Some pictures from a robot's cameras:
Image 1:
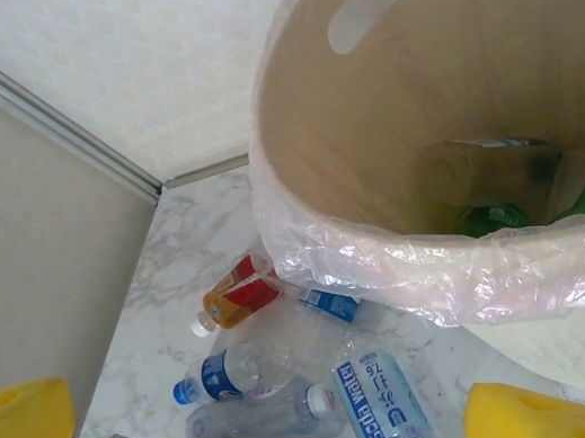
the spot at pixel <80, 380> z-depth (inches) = 30.2
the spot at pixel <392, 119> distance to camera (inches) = 13.9
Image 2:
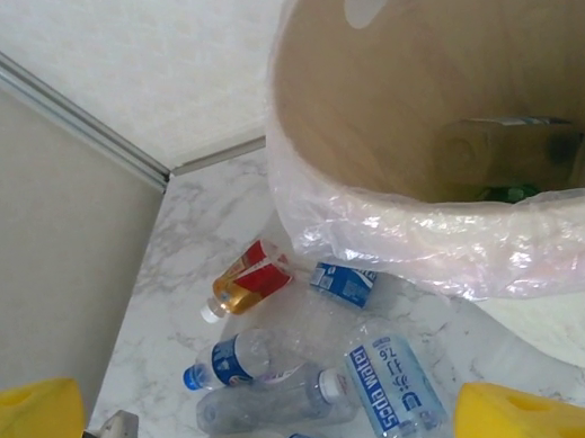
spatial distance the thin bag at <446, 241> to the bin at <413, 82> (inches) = 8.9
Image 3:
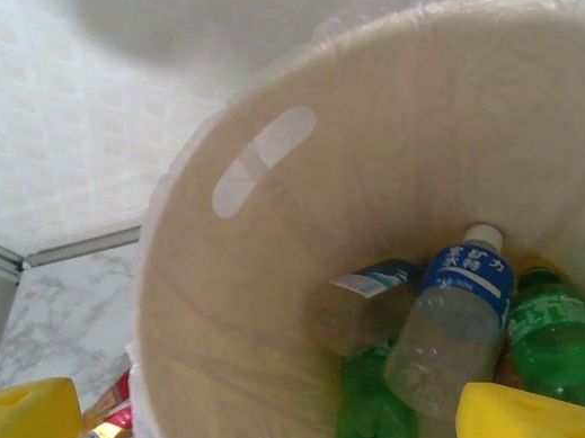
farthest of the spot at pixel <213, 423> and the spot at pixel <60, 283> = spot at pixel <60, 283>
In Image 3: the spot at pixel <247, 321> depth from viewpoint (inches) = 11.5
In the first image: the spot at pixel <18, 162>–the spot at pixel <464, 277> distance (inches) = 32.1
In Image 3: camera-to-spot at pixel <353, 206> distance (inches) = 14.0
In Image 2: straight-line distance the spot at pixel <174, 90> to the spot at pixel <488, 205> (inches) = 26.1
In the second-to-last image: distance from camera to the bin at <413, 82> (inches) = 13.5
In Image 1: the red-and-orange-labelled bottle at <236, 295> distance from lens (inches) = 21.7
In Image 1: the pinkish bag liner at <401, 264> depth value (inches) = 6.2
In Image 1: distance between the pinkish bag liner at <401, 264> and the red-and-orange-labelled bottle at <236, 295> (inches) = 16.4
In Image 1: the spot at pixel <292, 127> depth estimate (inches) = 10.7
